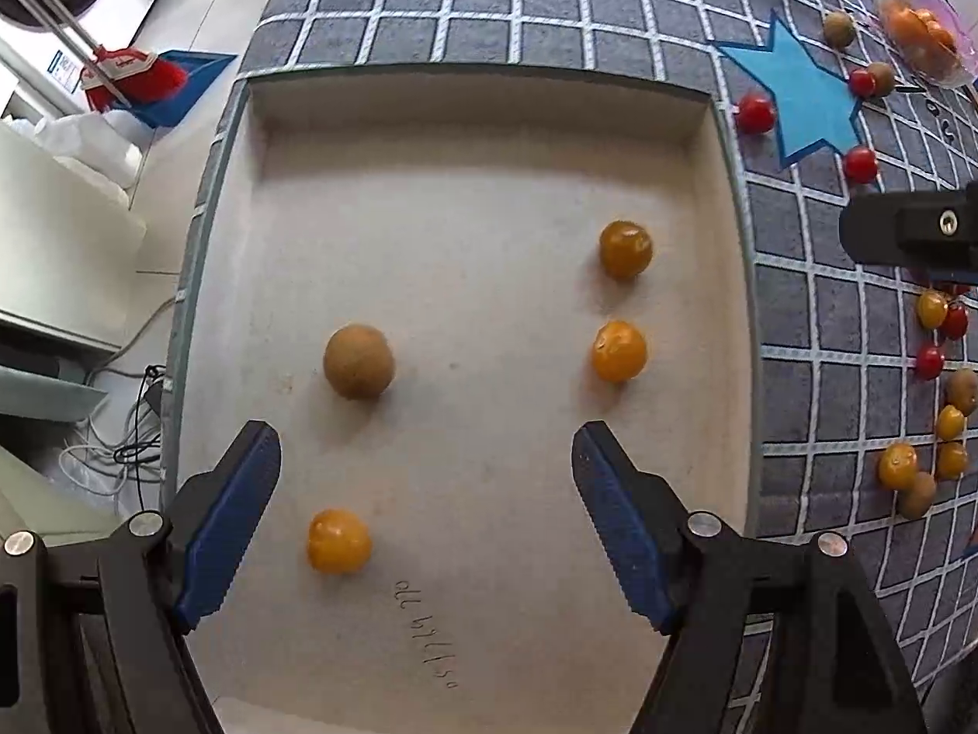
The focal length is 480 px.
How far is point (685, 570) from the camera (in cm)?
6.2
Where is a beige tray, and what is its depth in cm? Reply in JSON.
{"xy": [440, 210], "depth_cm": 19.9}
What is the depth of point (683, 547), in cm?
6.5
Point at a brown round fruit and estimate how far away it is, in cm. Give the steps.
Pixel: (358, 364)
Edges: (358, 325), (358, 398)
Span in the image = 398 − 325 = 73 px
Real span ≈ 2.6 cm
Depth = focal length × real span ÷ span in the image = 480 × 2.6 ÷ 73 = 17.1 cm
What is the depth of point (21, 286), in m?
0.547
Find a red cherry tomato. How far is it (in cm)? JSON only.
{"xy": [754, 112], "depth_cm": 18.6}
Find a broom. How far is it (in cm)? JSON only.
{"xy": [125, 76], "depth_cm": 75.0}
